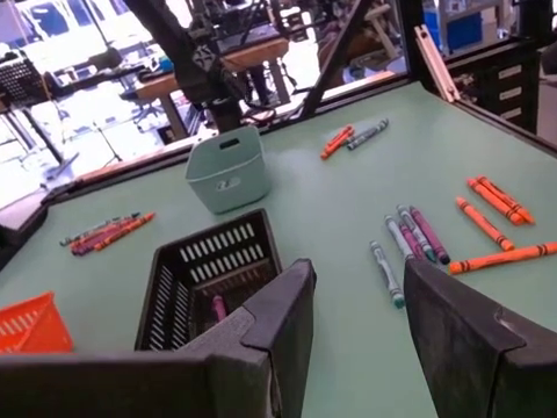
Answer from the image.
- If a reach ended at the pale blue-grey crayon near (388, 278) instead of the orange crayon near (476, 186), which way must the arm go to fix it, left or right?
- right
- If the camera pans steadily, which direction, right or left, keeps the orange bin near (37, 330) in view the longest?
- left
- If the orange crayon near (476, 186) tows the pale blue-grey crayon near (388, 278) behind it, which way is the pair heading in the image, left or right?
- right
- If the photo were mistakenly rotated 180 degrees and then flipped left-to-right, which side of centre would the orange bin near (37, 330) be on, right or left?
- left
